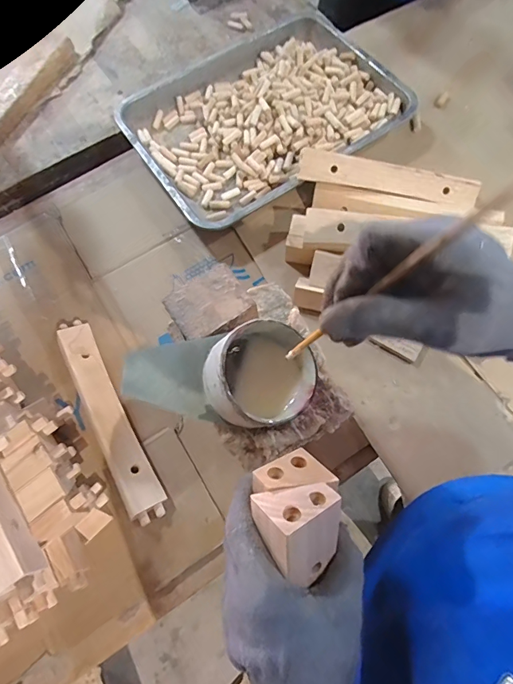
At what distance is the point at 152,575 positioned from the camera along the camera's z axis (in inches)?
17.67

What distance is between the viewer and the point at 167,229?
60.9cm

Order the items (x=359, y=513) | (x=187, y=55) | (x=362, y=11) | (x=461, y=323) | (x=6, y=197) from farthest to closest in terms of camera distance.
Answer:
(x=359, y=513) > (x=362, y=11) > (x=187, y=55) > (x=6, y=197) > (x=461, y=323)

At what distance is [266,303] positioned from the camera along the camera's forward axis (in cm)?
41.0

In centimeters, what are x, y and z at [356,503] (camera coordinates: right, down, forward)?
(28.8, 46.7, 118.6)

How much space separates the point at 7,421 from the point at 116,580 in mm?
207

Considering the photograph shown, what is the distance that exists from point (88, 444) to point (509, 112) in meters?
0.81

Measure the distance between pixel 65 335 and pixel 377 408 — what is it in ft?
1.32

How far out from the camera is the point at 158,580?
446 millimetres

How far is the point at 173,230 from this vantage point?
607 mm

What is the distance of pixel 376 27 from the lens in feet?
2.58

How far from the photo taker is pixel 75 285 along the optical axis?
0.58 meters

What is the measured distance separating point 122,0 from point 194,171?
0.45 meters

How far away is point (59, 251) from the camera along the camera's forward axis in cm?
60.1

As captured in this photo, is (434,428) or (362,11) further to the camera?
(362,11)

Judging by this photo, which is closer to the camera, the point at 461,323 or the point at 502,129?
the point at 461,323

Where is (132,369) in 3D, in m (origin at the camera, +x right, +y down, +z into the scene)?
(-0.096, 0.022, 0.321)

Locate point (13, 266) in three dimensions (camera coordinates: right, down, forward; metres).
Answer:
(-0.352, -0.110, 0.598)

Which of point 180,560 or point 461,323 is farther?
point 180,560

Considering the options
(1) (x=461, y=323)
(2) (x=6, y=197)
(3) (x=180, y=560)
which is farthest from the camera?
(2) (x=6, y=197)

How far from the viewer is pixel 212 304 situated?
36.2cm

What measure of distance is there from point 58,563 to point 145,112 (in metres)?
0.64

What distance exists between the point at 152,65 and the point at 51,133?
0.715ft
